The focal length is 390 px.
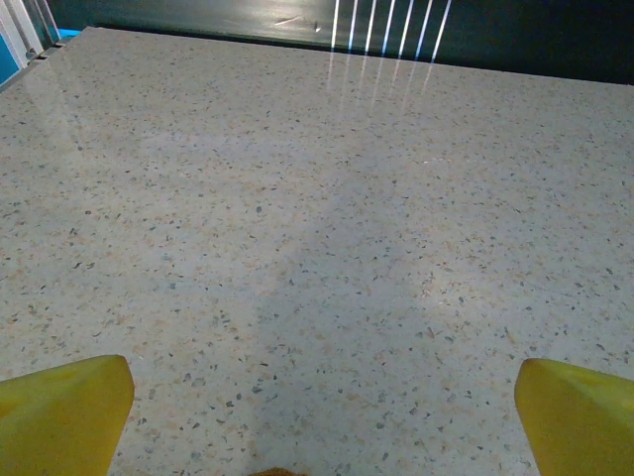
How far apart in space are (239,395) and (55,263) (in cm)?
12.3

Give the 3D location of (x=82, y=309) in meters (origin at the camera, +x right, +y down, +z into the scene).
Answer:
(-0.112, 0.035, 0.183)

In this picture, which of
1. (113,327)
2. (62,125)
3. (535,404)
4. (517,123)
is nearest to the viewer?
(535,404)

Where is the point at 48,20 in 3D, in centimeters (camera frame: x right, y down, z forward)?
(-29.1, -23.4, 41.3)

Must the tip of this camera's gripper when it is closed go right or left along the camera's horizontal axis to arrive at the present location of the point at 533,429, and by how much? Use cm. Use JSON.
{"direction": "right", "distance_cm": 4.8}

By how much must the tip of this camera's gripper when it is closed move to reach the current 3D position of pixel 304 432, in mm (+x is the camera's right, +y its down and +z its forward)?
(-6, 44, 61)

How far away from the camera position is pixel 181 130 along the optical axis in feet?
0.950

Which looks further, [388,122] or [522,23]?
[522,23]

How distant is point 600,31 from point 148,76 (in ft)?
1.503

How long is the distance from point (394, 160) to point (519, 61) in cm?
26.0

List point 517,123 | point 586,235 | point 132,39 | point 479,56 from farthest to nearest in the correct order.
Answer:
1. point 479,56
2. point 132,39
3. point 517,123
4. point 586,235

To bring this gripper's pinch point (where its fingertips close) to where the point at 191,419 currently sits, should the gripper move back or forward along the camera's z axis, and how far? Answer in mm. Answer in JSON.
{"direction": "forward", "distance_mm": 61}

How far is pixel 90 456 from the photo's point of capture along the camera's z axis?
7.9cm

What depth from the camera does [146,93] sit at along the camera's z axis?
0.322m

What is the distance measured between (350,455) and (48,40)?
0.504m

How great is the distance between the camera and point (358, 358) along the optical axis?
178 mm

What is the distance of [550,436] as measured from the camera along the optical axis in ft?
0.264

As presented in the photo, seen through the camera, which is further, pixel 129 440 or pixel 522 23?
pixel 522 23

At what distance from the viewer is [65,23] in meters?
0.424

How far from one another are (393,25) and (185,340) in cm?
38.1

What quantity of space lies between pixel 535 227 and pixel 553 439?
0.197m

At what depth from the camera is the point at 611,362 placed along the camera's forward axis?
0.186 metres

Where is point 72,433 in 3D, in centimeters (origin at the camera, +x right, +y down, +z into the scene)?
(-4.7, 3.8, 7.4)

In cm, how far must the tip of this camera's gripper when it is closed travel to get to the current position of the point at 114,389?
4.8

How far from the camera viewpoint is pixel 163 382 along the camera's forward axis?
163 millimetres

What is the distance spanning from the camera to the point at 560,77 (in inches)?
17.15

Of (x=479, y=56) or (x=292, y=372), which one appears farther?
(x=479, y=56)
